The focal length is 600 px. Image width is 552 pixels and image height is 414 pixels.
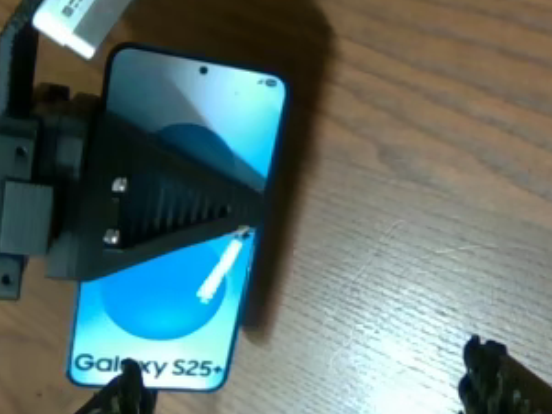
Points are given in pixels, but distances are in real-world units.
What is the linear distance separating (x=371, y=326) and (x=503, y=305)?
0.202 feet

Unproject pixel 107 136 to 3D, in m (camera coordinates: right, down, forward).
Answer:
(-0.061, -0.026, 0.215)

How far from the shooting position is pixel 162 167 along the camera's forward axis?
0.750ft

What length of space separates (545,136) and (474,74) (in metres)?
0.038

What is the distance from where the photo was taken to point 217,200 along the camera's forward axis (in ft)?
0.792

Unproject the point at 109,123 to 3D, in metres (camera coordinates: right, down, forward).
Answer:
(-0.060, -0.030, 0.217)

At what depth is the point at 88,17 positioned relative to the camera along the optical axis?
20.4 cm

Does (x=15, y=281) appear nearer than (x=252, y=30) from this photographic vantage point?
Yes

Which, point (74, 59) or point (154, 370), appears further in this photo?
point (74, 59)

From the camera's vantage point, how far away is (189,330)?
0.273 m

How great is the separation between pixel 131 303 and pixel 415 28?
17.1 centimetres

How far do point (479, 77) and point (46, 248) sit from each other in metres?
0.177

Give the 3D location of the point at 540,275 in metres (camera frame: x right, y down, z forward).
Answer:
(0.107, 0.028, 0.239)

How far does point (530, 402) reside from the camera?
0.076 metres

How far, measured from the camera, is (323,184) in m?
0.281

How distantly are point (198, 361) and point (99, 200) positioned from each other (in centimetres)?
10.0

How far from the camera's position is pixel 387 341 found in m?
0.277

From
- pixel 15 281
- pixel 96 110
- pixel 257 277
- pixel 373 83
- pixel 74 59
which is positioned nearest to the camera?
pixel 15 281

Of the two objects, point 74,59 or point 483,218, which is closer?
point 483,218

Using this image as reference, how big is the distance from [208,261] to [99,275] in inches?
2.01

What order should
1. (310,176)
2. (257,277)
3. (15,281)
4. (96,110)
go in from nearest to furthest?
(15,281), (96,110), (310,176), (257,277)

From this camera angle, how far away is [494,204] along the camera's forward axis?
24.4 centimetres

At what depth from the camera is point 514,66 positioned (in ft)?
0.762
